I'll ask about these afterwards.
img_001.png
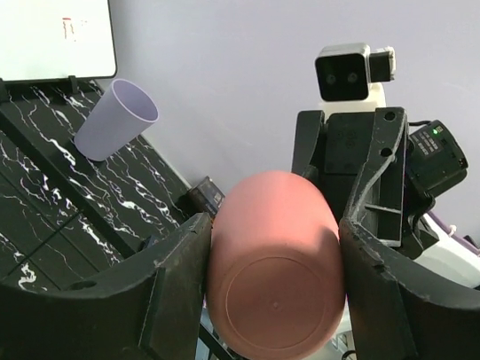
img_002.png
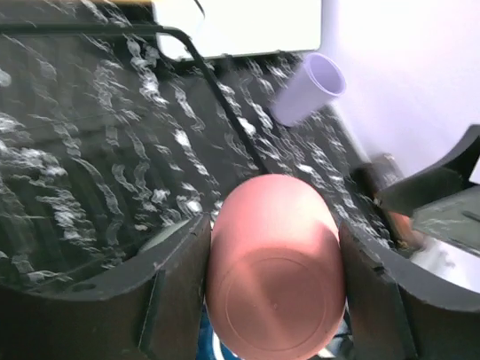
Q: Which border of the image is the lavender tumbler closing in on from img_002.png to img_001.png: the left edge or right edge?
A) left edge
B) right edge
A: A) left edge
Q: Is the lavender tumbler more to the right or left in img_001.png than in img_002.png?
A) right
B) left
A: B) left
